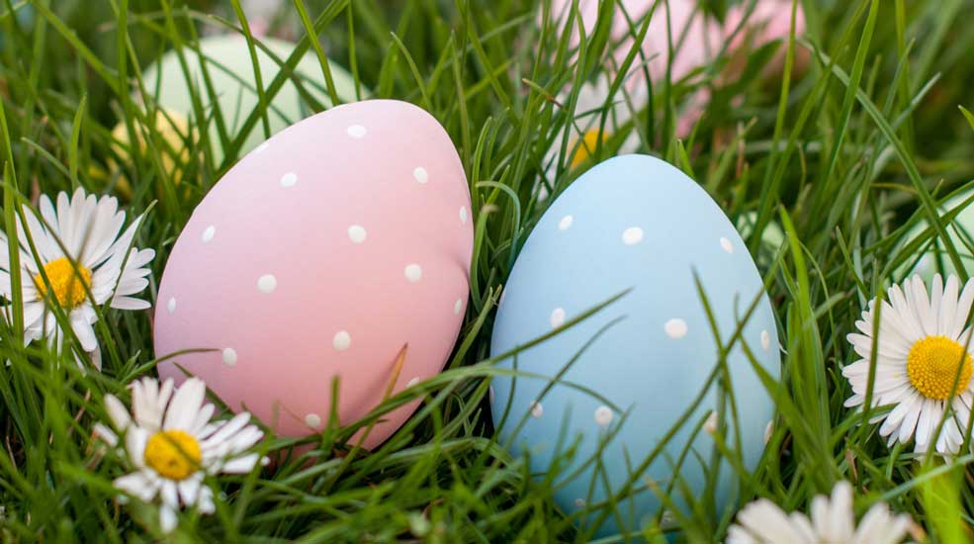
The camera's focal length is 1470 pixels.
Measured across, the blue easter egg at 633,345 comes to forty-three millimetres.
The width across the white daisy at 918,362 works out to twenty-eight millimetres.
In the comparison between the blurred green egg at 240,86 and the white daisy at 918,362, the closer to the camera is the white daisy.
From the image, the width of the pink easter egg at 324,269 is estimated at forty-four millimetres.
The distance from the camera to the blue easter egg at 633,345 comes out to two hundred eighteen millimetres.
